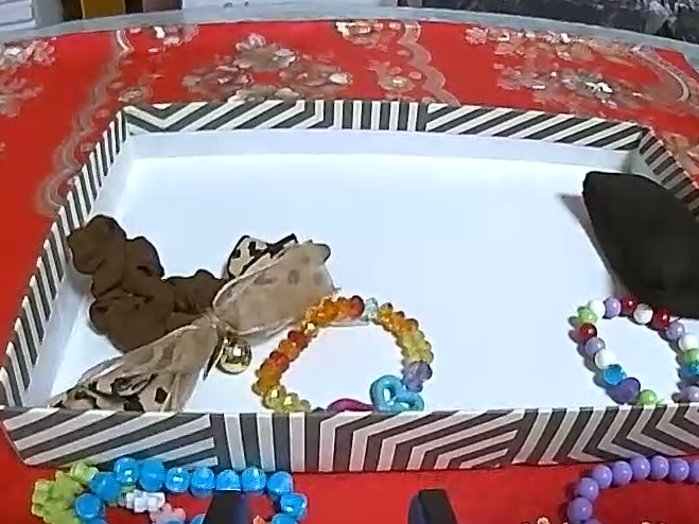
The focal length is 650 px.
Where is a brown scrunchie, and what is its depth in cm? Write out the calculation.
Location: (140, 306)
Opposite edges: (104, 335), (153, 246)
Span in the image = √((153 − 104)² + (335 − 246)²) = 102 px
Actual span ≈ 4.4 cm
Depth = focal length × actual span / span in the image = 650 × 4.4 / 102 = 28.0 cm
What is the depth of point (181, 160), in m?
0.374
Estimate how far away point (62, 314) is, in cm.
26.7
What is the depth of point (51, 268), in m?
0.263
